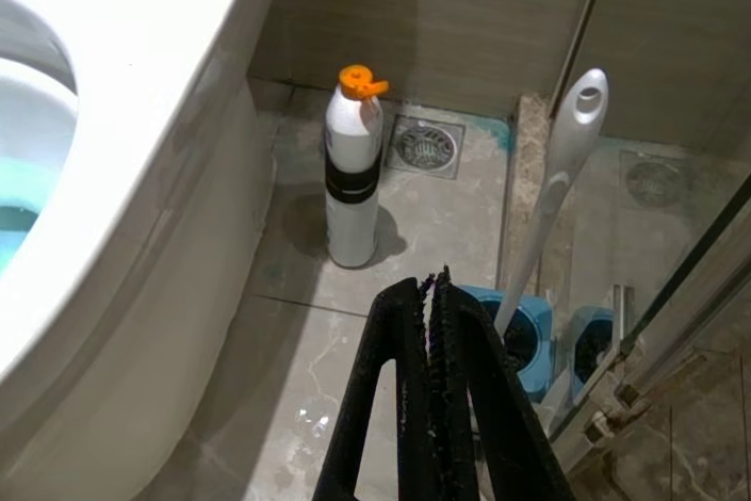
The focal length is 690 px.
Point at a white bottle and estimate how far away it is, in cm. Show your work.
Pixel: (356, 108)
Endpoints: (325, 163), (379, 168)
Size in the image = √((379 - 325)² + (168 - 163)²) = 54 px
Actual size ≈ 5.6 cm
Depth = focal length × actual size / size in the image = 690 × 5.6 / 54 = 71.6 cm
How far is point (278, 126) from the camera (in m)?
0.976
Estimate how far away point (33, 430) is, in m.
0.405
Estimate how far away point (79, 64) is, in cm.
44.3
